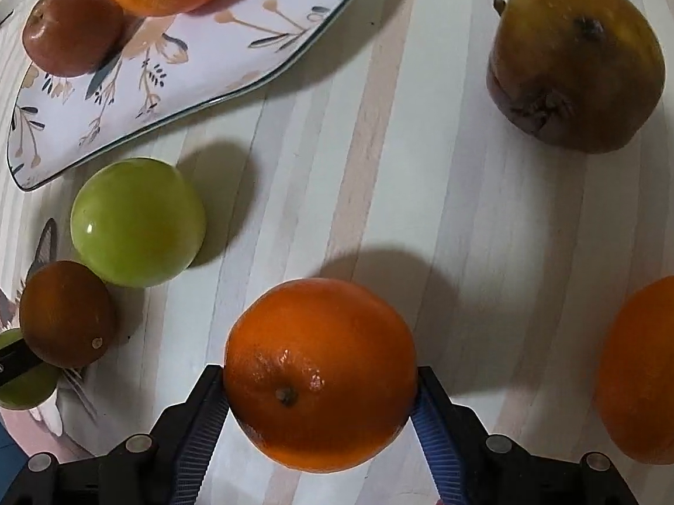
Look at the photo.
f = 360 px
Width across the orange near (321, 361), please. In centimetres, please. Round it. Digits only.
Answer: 6
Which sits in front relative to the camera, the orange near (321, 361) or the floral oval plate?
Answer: orange
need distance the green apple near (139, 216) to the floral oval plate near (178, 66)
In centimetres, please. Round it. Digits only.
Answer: 10
